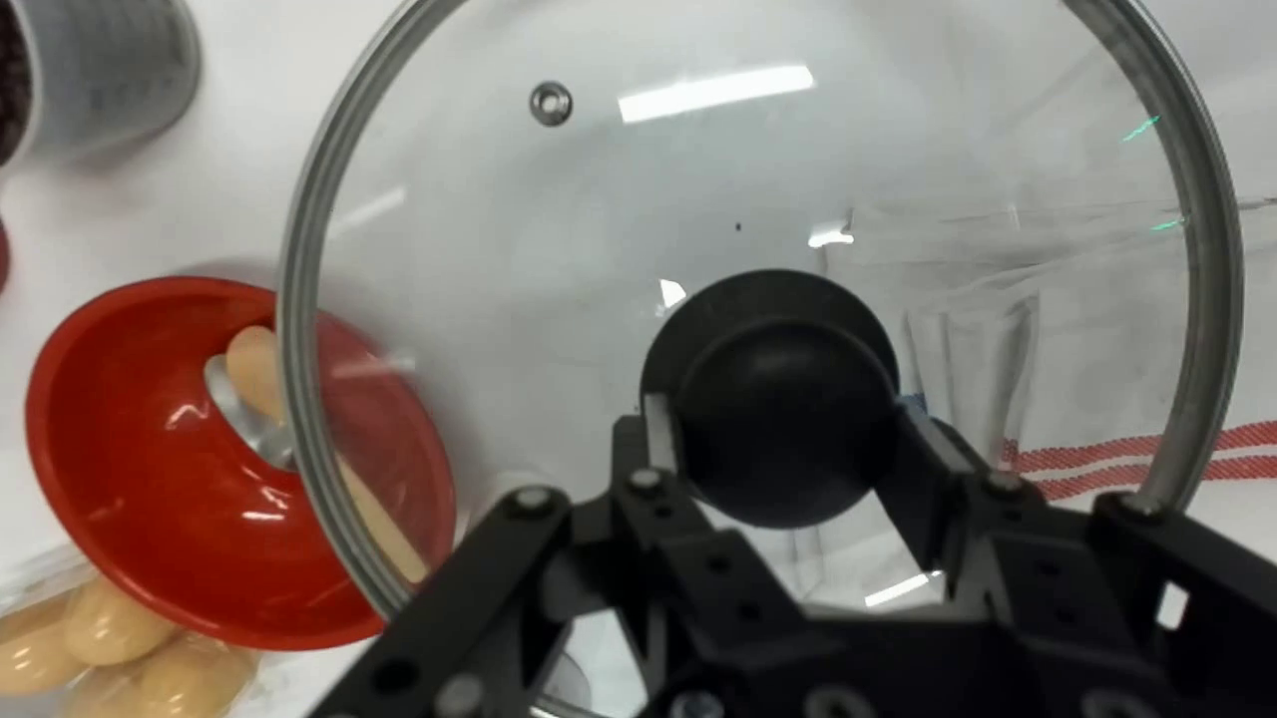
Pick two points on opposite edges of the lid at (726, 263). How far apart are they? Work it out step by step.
Actual size ≈ 25.5 cm
Endpoints: (279, 325), (1231, 193)
Size in pixels = sqrt((1231 - 279)^2 + (325 - 193)^2) = 961 px
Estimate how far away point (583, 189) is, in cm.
28.3
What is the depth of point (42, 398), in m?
0.266
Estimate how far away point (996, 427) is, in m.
0.282
